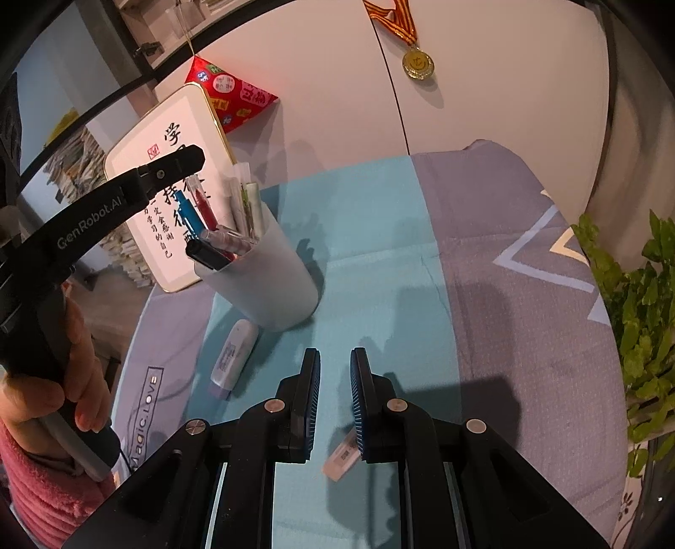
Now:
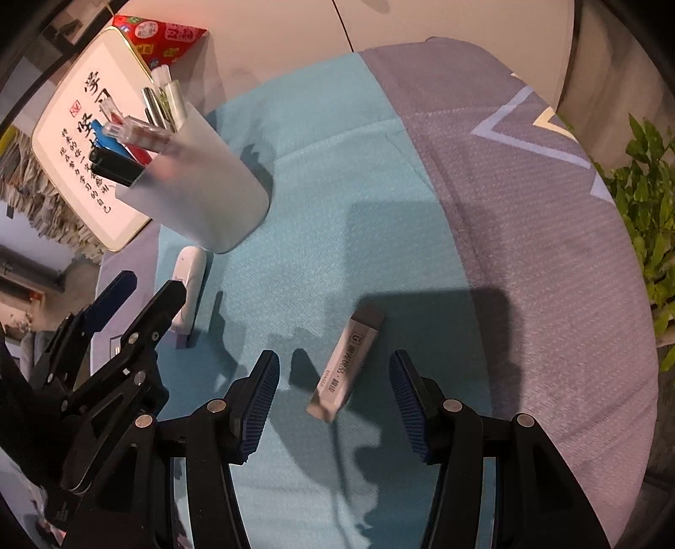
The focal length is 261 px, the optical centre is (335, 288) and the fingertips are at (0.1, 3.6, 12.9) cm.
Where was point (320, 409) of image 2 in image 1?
[331, 470]
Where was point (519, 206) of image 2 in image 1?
[518, 334]
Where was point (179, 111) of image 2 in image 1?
[258, 219]
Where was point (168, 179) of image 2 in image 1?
[244, 274]
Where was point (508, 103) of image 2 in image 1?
[532, 228]
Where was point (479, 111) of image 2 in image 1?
[504, 238]
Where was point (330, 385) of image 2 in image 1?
[342, 455]
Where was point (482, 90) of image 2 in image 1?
[511, 214]
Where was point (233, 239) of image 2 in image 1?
[285, 323]
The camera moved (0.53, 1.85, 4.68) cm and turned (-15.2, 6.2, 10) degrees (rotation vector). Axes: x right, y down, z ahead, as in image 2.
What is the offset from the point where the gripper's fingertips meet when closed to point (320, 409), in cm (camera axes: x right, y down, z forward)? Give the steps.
In image 1: (331, 470)
Lens distortion: too large to triangulate
Estimated depth: about 12.5 cm
Right of the camera: about -0.8 cm
Down from the camera: about 6.3 cm
From the fingertips = (right, down, depth) - fingertips = (-0.8, 6.3, 12.5) - (0.1, 3.6, 12.9) = (-0.9, 2.7, -0.4) cm
If I closed now, would that point be between the fingertips? no
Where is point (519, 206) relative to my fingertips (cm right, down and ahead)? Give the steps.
In image 1: (518, 334)
Lens distortion: large, but it has little effect on this depth
Corrected for the turn = (518, 334) rotated by (15.2, -6.2, -10) degrees = (478, 236)
Shift in x = 478 - 519 = -41 px
Pixels from centre = 478 - 335 = 143 px
Depth = (focal length * move right - pixels from centre * move ahead) / shift = (261 * 0.53 - 143 * 4.68) / (-41) = (138.33 - 669.24) / (-41) = -530.91 / (-41) = 12.9 cm
Right of the camera: about 11.7 cm
Down from the camera: about -5.2 cm
From the fingertips = (right, down, depth) - fingertips = (11.7, -5.2, 12.9) - (0.1, 3.6, 12.9) = (11.6, -8.8, 0.0) cm
If I closed now, would that point be between the fingertips? no
